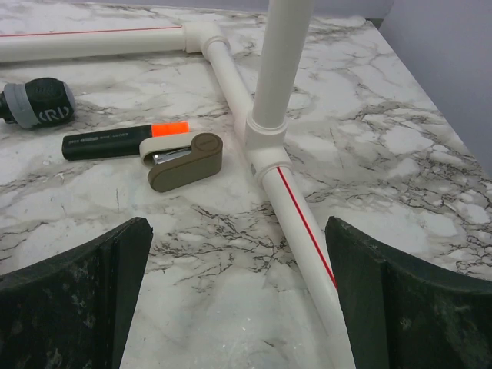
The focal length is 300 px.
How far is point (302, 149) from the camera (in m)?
0.29
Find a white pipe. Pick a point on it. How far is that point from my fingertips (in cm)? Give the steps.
Where the fingertips would meet: pixel (236, 226), depth: about 14.9 cm
White pipe: pixel (18, 48), depth: about 30.3 cm
Ahead = object depth - fingertip depth = 30.3 - 14.9 = 15.4 cm
Right of the fingertips: about -22.8 cm
Down from the fingertips: about -16.0 cm
Straight-line distance = sqrt(ahead^2 + right^2 + down^2) = sqrt(15.4^2 + (-22.8)^2 + (-16.0)^2) = 31.8 cm
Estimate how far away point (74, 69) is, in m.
0.32
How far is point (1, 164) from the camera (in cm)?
24.1
